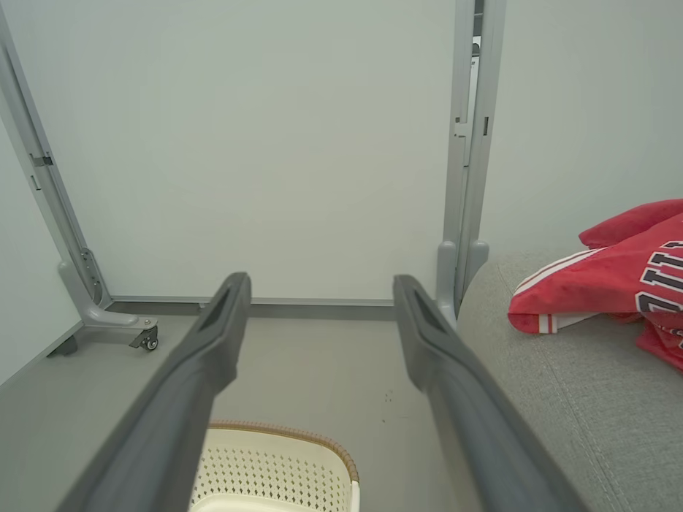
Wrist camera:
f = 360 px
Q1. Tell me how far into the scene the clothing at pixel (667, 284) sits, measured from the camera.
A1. approx. 27.5cm

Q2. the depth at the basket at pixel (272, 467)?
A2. approx. 51.7cm

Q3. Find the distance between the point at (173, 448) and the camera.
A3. approx. 5.9cm

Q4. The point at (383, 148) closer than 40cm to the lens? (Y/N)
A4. N

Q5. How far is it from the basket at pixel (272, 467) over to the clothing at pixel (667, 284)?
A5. approx. 50.8cm

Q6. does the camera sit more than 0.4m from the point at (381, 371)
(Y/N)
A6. Y

